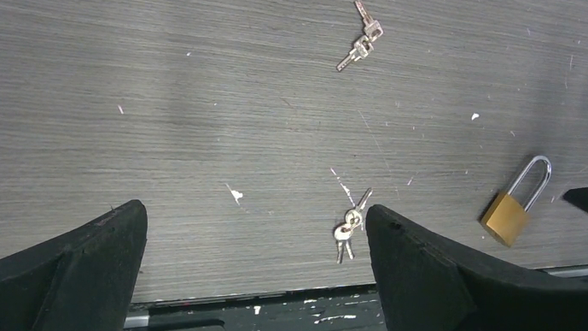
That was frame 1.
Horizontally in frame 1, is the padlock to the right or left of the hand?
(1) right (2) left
1
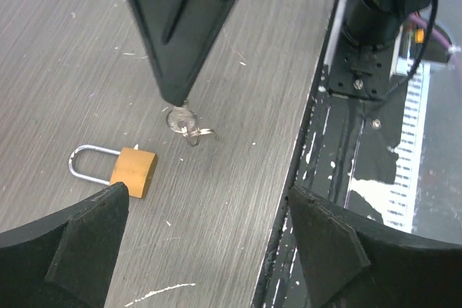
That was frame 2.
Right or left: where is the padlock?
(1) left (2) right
1
